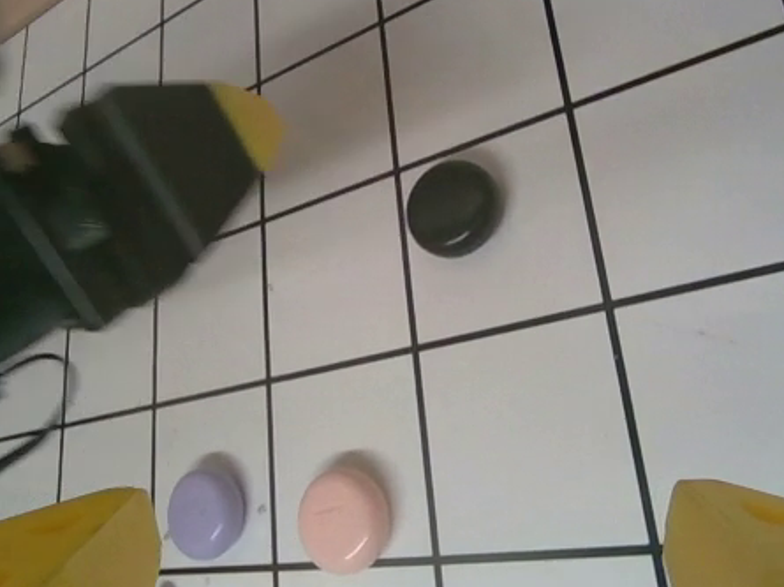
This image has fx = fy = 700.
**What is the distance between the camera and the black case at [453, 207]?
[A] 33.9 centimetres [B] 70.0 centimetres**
[A] 33.9 centimetres

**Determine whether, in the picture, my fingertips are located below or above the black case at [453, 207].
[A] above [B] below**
[B] below

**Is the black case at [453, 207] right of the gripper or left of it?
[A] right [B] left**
[A] right

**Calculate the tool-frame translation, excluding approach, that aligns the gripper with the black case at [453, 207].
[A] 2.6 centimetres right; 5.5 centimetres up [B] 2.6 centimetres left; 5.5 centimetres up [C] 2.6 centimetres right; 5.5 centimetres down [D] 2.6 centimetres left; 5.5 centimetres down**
[C] 2.6 centimetres right; 5.5 centimetres down

